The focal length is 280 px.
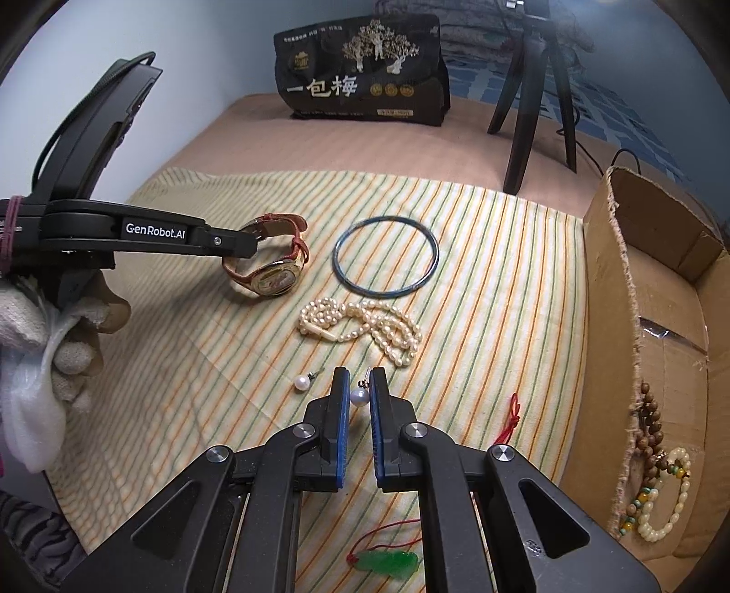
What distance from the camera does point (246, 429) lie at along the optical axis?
0.132m

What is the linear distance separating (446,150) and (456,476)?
28.6cm

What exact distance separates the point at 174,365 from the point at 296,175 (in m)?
0.201

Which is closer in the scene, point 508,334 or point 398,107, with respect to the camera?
point 508,334

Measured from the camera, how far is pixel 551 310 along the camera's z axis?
0.144 metres

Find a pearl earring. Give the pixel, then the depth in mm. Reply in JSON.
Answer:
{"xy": [359, 396], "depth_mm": 115}

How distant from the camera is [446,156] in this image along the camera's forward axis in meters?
0.248

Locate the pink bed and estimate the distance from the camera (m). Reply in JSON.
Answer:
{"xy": [387, 155], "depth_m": 0.259}

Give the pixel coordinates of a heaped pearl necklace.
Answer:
[365,321]

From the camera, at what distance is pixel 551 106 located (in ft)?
1.208

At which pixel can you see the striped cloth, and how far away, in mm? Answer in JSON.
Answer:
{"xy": [492, 319], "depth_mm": 148}

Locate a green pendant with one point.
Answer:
[387,562]

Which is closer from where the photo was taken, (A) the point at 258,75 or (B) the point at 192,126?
(B) the point at 192,126

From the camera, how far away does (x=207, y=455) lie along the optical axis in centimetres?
6.2

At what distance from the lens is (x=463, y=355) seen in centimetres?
14.0

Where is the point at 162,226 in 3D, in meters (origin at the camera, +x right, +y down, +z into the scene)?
(-0.079, -0.028, 0.088)

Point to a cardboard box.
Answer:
(607, 283)

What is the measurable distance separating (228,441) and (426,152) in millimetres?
294

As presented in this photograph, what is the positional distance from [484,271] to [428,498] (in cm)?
14.4

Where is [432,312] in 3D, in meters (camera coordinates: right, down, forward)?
(0.038, 0.009, 0.157)

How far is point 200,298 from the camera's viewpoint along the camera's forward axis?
187mm

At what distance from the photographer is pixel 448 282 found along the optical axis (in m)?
0.166

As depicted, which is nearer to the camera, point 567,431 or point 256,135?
point 567,431
